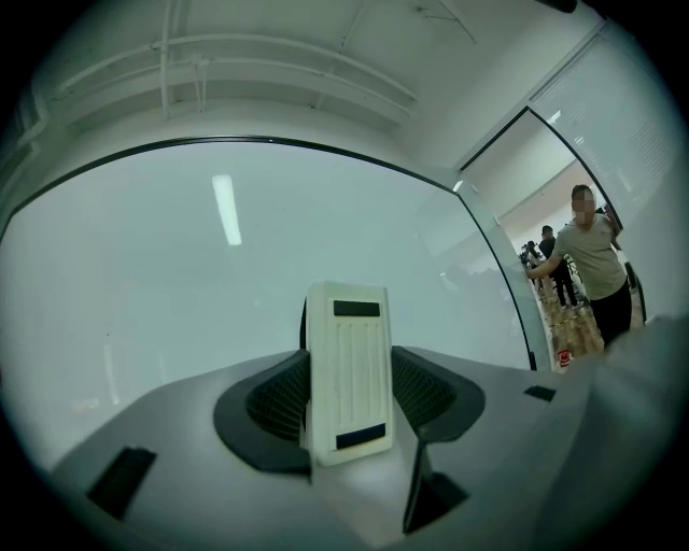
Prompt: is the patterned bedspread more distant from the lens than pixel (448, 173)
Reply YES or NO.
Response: no patterned bedspread visible

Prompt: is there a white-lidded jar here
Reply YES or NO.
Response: NO

